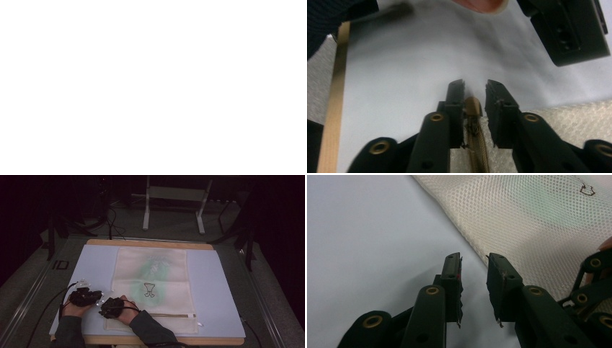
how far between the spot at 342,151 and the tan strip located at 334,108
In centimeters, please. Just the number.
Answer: 5.0
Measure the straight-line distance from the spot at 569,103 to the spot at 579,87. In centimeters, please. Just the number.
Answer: 1.6
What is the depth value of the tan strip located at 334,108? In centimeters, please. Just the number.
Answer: 13.2
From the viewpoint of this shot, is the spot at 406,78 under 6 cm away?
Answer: no
